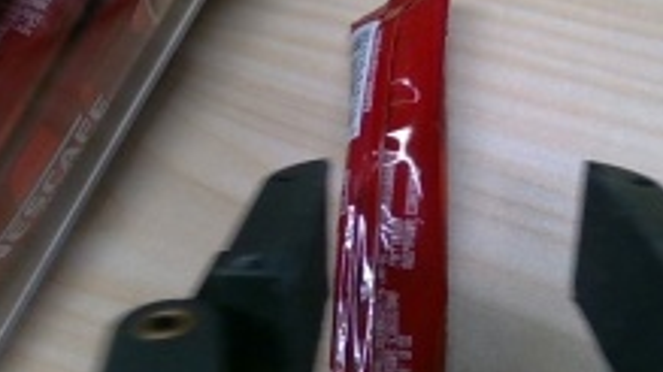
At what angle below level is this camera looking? 63 degrees
